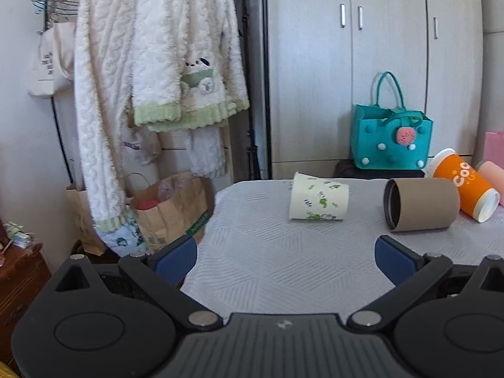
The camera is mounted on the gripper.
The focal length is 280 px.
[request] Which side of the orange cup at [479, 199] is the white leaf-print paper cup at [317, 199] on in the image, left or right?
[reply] left
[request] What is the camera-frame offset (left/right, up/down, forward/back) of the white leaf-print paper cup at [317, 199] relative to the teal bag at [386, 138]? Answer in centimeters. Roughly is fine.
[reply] left 31, down 16 and back 55
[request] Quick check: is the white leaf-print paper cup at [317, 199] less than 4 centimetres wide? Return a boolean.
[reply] False
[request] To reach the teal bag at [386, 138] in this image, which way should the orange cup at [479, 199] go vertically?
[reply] up
